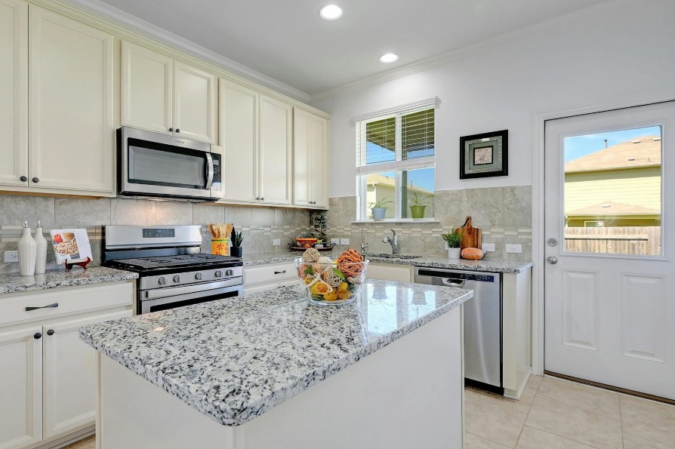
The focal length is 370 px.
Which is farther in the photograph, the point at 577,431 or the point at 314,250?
the point at 577,431

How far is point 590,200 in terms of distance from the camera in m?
2.86

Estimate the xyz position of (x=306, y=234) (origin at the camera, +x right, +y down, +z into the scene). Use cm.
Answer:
(-37, 11, 424)

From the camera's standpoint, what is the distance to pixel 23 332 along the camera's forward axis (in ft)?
5.47

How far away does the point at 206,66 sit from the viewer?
111 inches

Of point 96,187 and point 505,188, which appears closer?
point 96,187

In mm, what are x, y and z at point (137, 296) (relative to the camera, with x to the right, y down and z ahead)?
(-1186, 424, 2115)

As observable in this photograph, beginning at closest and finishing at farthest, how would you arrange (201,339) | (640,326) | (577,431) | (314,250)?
(201,339) → (314,250) → (577,431) → (640,326)

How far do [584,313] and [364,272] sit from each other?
94.1 inches

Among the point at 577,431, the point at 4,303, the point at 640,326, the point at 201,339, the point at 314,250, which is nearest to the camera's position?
the point at 201,339

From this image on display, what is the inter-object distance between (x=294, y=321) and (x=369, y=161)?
3.12 m

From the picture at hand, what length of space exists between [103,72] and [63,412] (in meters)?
1.97

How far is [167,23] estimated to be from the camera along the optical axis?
107 inches

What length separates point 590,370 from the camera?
2.84 meters

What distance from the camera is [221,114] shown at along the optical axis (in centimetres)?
297

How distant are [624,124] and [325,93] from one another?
8.88 ft

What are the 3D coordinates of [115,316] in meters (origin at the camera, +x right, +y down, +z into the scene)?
(-1.26, 0.52, 2.02)

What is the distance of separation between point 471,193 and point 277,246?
6.42ft

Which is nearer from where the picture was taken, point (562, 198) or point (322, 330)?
point (322, 330)

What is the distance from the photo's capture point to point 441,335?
4.40 ft

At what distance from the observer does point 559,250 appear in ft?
9.70

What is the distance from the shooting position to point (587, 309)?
2.86 meters

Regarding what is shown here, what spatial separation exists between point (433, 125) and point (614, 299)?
6.46ft
